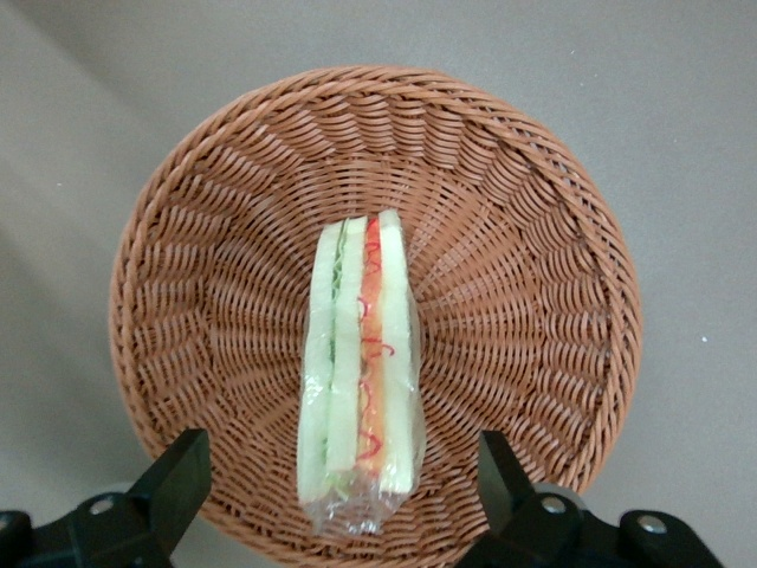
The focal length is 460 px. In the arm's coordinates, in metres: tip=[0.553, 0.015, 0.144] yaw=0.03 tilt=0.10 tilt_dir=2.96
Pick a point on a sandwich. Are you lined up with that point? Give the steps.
Sandwich: at (361, 366)
Where the gripper would land: (359, 401)
Gap right in the image ~ -0.001 m
Gap up in the image ~ 0.012 m
Image right, in the arm's axes = (cos(yaw), sin(yaw)) = (cos(0.03), sin(0.03)) = (1.000, 0.030)
Image up, in the arm's axes = (-sin(yaw), cos(yaw)) = (-0.030, 1.000)
Move = gap right * image right + gap up * image up = -0.001 * (1.000, 0.030) + 0.012 * (-0.030, 1.000) = (-0.001, 0.012) m
Goal = tip + move = (0.553, 0.015) + (-0.001, 0.012) = (0.552, 0.027) m
Distance to move = sqrt((-0.001)**2 + 0.012**2) = 0.012 m
Lined up (within 0.02 m)? 0.012 < 0.02, so yes
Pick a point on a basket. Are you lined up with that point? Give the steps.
Basket: at (213, 295)
Where the gripper would land: (359, 401)
Gap right in the image ~ -0.109 m
Gap up in the image ~ 0.030 m
Image right, in the arm's axes = (cos(yaw), sin(yaw)) = (cos(0.03), sin(0.03)) = (1.000, 0.030)
Image up, in the arm's axes = (-sin(yaw), cos(yaw)) = (-0.030, 1.000)
Move = gap right * image right + gap up * image up = -0.109 * (1.000, 0.030) + 0.030 * (-0.030, 1.000) = (-0.110, 0.027) m
Goal = tip + move = (0.553, 0.015) + (-0.110, 0.027) = (0.443, 0.042) m
Distance to move = sqrt((-0.110)**2 + 0.027**2) = 0.113 m
Lined up (within 0.02 m)? 0.113 >= 0.02, so no
